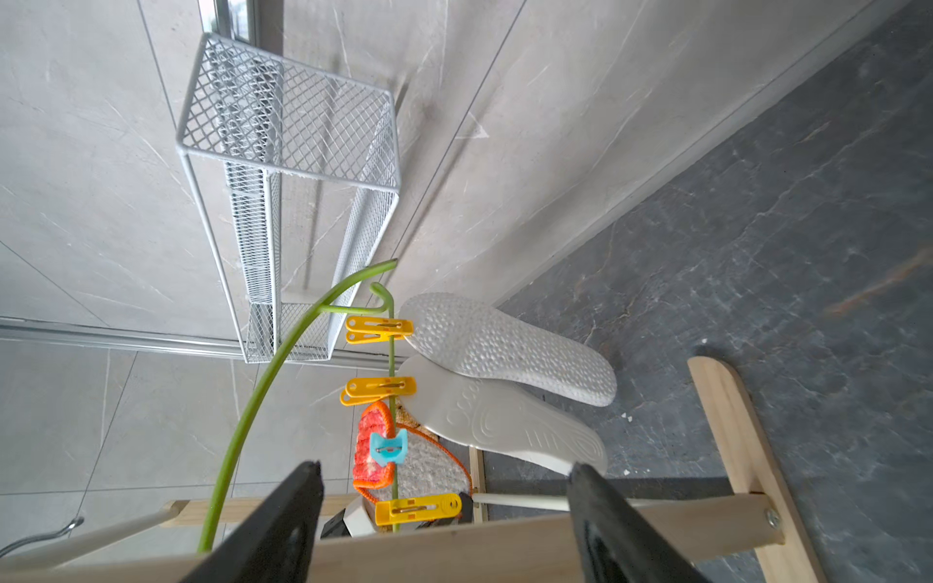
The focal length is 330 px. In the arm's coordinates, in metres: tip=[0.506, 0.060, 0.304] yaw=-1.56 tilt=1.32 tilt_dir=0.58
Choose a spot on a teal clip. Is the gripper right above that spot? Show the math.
Teal clip: pixel (388, 447)
Where the gripper would land: (868, 483)
Error right in the picture ≈ -0.162 m
Error up in the picture ≈ 0.018 m
Picture right, in the arm's axes = (cos(yaw), sin(yaw)) = (cos(-1.56), sin(-1.56)) = (0.011, -1.000)
Picture up, in the arm's axes = (-sin(yaw), cos(yaw)) = (1.000, 0.011)
Move = error right × picture right + error up × picture up = -0.162 × (0.011, -1.000) + 0.018 × (1.000, 0.011) = (0.016, 0.162) m
Goal = tip + move = (0.506, 0.060) + (0.016, 0.162) = (0.522, 0.222) m
Length of the move = √(0.016² + 0.162²) = 0.163 m
Lined up (within 0.02 m)? 0.163 ≥ 0.02, so no
